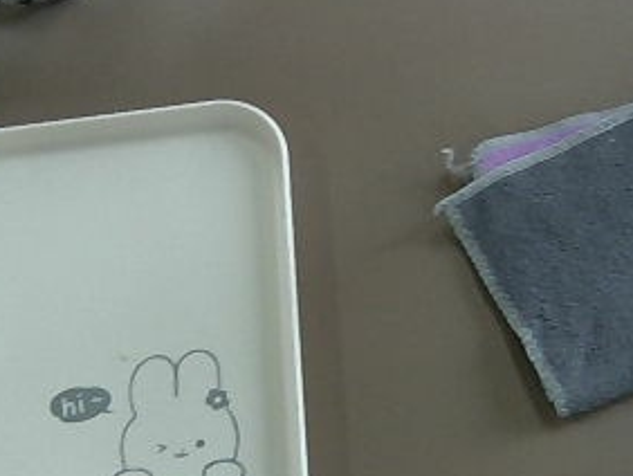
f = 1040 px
- What distance separates point (494, 176) from the camera? Roughly is fine. Spell it out.
- Forty-six centimetres
- Report the depth value at point (23, 144). Roughly is fine. Spell it out.
- Fifty-three centimetres
- From where this photo was taken, how far away is point (551, 66)? Roughly is fine. Spell it out.
- Fifty centimetres
- What is the depth value of point (178, 367)? Roughly is fine. Spell it out.
- Forty-seven centimetres
